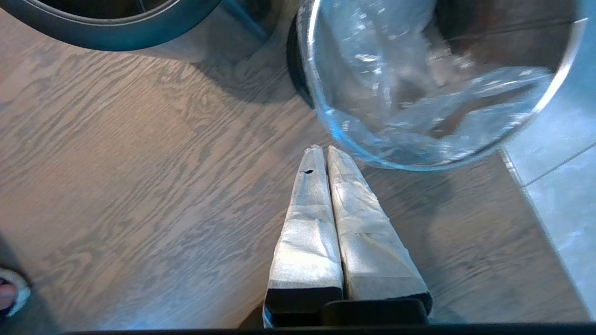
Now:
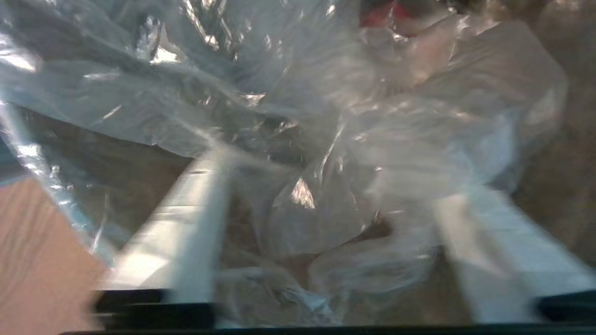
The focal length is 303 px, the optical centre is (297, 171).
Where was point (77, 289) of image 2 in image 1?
[91, 182]
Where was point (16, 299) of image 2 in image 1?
[30, 177]
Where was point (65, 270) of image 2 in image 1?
[88, 162]
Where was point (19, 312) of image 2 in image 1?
[27, 190]
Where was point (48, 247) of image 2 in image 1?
[82, 138]
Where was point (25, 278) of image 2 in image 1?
[48, 159]
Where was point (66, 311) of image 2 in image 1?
[71, 200]
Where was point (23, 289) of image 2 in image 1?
[41, 169]
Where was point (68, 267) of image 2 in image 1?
[92, 161]
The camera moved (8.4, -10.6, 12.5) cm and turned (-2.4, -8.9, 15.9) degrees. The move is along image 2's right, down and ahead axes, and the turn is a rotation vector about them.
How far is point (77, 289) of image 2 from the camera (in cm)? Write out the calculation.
Same point in image 1: (91, 182)
Lens distortion: small
Corrected for the turn = (91, 182) rotated by (2.4, 8.9, -15.9) degrees = (162, 214)
Shift in x = 162 - 77 = 85 px
Pixels from centre = 162 - 297 = -135 px
Depth = (focal length × move right - pixels from centre × move ahead) / shift = (303 × 8.4 - (-135) × 12.5) / 85 = (2545.2 - (-1687.5)) / 85 = 4232.7 / 85 = 49.8 cm
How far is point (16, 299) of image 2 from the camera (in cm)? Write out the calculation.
Same point in image 1: (30, 177)
Lens distortion: small
Corrected for the turn = (30, 177) rotated by (2.4, 8.9, -15.9) degrees = (113, 223)
Shift in x = 113 - 16 = 97 px
Pixels from centre = 113 - 297 = -184 px
Depth = (focal length × move right - pixels from centre × move ahead) / shift = (303 × 8.4 - (-184) × 12.5) / 97 = (2545.2 - (-2300)) / 97 = 4845.2 / 97 = 50.0 cm
